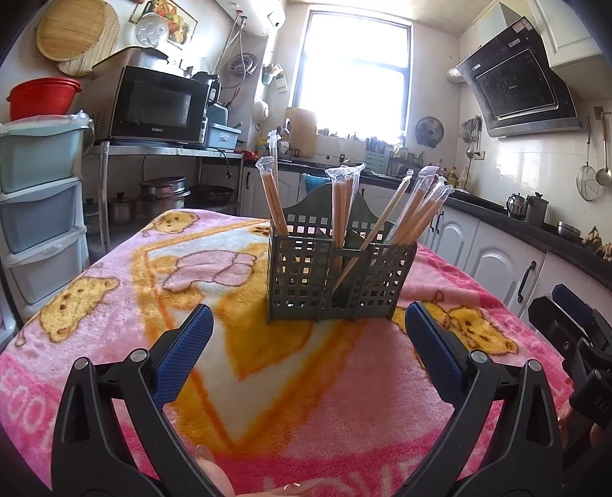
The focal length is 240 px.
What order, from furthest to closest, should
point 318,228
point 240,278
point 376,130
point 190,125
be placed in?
point 376,130 → point 190,125 → point 240,278 → point 318,228

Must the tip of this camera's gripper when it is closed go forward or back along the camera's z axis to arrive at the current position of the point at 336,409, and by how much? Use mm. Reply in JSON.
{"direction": "forward", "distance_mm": 32}

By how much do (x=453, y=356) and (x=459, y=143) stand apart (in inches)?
95.14

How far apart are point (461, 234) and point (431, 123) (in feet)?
4.89

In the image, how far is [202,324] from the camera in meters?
0.09

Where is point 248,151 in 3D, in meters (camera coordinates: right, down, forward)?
(-0.407, -0.655, 1.559)

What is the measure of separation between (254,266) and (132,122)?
0.68 metres

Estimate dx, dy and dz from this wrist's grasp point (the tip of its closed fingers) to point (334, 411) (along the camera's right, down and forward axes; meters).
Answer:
(0.024, 0.105, 0.029)

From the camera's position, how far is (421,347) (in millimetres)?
87

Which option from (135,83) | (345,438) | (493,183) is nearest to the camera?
(345,438)

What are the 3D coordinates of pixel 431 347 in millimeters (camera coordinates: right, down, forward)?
(50, 41, 78)

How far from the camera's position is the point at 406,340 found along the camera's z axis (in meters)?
0.26

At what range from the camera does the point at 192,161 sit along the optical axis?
1544 millimetres

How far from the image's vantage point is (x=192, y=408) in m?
0.14

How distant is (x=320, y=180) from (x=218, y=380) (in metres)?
1.43

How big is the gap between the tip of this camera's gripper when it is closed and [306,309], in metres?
0.15

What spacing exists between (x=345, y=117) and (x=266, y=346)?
2.27 m

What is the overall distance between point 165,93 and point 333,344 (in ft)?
3.03

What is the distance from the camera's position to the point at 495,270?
612 millimetres

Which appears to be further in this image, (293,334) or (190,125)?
(190,125)

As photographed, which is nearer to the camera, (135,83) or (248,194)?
(135,83)

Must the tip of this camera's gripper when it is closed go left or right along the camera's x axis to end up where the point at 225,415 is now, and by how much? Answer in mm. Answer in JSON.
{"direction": "left", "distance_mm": 62}

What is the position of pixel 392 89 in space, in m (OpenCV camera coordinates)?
(0.874, -1.554, 1.881)

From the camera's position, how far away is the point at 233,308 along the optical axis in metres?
0.28

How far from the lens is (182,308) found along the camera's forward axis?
0.26 metres

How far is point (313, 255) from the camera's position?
25.1 centimetres
